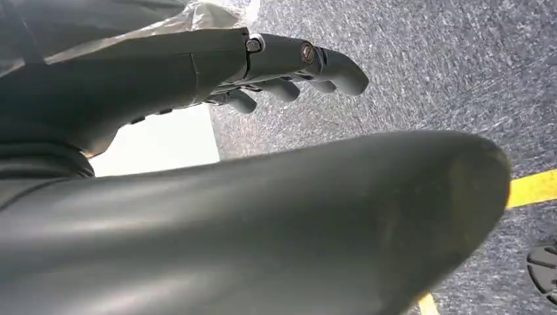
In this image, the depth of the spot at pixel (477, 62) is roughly 0.45 meters.
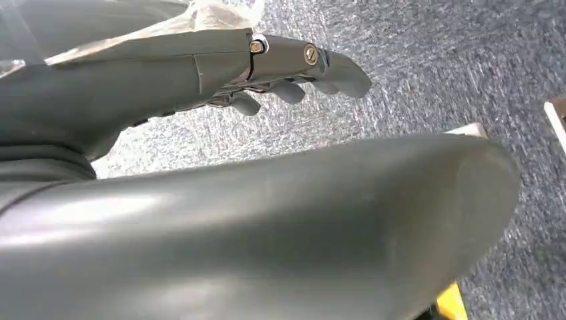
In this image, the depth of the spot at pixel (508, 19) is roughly 0.49 meters.
